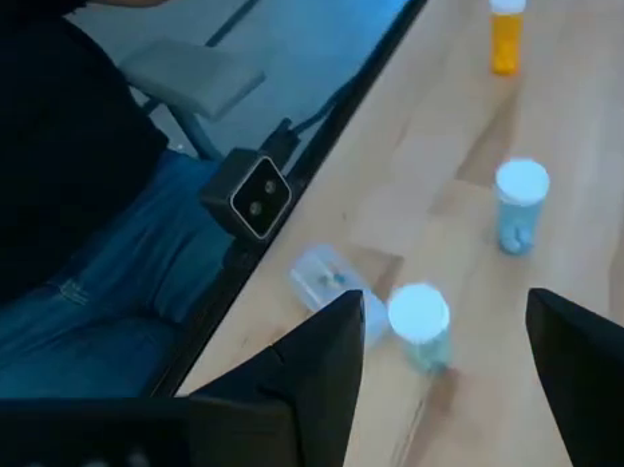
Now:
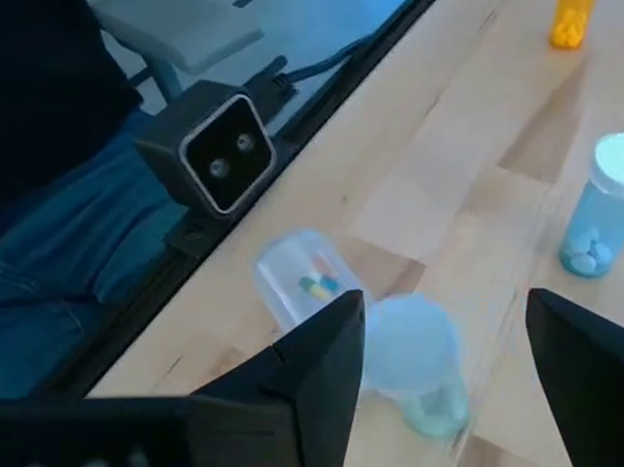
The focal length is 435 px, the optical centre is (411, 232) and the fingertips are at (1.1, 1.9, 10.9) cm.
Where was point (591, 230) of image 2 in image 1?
[515, 221]
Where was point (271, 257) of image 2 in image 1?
[298, 265]
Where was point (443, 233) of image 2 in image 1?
[417, 233]
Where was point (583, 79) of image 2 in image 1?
[517, 100]
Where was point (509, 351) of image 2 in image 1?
[467, 310]
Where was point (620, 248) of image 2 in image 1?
[534, 232]
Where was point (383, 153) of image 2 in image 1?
[369, 178]
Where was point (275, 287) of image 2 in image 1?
[303, 285]
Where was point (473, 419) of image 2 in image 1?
[452, 359]
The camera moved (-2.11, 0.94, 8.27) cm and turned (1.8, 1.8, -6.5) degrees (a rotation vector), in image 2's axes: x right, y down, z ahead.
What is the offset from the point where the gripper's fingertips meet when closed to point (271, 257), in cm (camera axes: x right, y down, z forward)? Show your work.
Same point in image 1: (298, 265)
Lens distortion: small
With the camera's turn undone = (298, 265) rotated by (-1.8, -1.8, 6.5) degrees = (279, 265)
Shift in x = 279 − 271 = 8 px, too small to triangulate
Estimated depth ≈ 16.7 cm
Right of the camera = (x − centre x) × depth ÷ focal length = (271 − 411) × 16.7 ÷ 435 = -5.4 cm
Down from the camera = (y − centre y) × depth ÷ focal length = (257 − 232) × 16.7 ÷ 435 = 1.0 cm
Offset = (right, down, depth) − fingertips = (-5.4, 1.0, 16.7) − (1.1, 1.9, 10.9) = (-6.5, -0.9, 5.8) cm
Between the fingers? no
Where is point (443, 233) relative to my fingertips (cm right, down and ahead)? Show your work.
Same point in image 1: (417, 233)
Lens distortion: small
With the camera's turn undone = (417, 233) rotated by (-1.8, -1.8, 6.5) degrees = (402, 247)
Shift in x = 402 − 443 = -41 px
Pixels from centre = 402 − 411 = -9 px
Depth = (focal length × move right − pixels from centre × move ahead) ÷ shift = (435 × (-2.11) − (-9) × 8.27) ÷ (-41) = (-917.85 − (-74.43)) ÷ (-41) = -843.42 ÷ (-41) = 20.6 cm
Right of the camera = (x − centre x) × depth ÷ focal length = (443 − 411) × 20.6 ÷ 435 = 1.5 cm
Down from the camera = (y − centre y) × depth ÷ focal length = (233 − 232) × 20.6 ÷ 435 = 0.0 cm
Offset = (right, down, depth) − fingertips = (1.5, 0.0, 20.6) − (1.1, 1.9, 10.9) = (0.4, -1.9, 9.7) cm
Between the fingers? no
